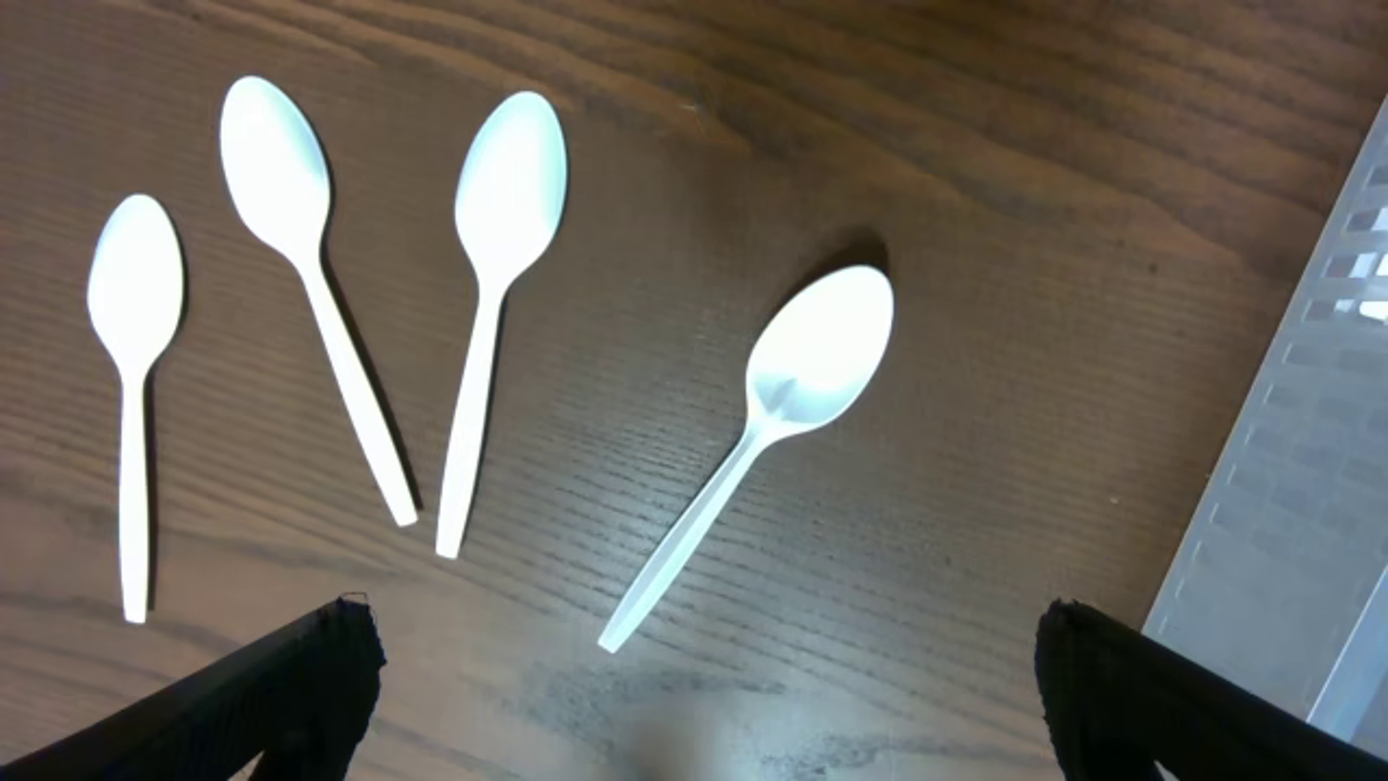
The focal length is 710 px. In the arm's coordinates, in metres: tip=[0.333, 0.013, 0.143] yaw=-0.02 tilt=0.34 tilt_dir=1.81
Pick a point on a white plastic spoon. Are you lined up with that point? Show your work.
White plastic spoon: pixel (820, 346)
Going straight down, the gripper lands at: (737, 432)
Offset right in the image: about 0.026 m
Offset up in the image: about 0.032 m
Image right, in the arm's axes = (cos(yaw), sin(yaw)) = (cos(-0.02), sin(-0.02)) = (1.000, -0.020)
Image up, in the arm's axes = (-sin(yaw), cos(yaw)) = (0.020, 1.000)
Move = offset right * image right + offset up * image up = 0.026 * (1.000, -0.020) + 0.032 * (0.020, 1.000) = (0.027, 0.031) m
New position = tip + move = (0.333, 0.013) + (0.027, 0.031) = (0.360, 0.044) m
Distance to move = sqrt(0.027^2 + 0.031^2) = 0.041 m
Lined up (within 0.02 m)? 0.041 >= 0.02, so no
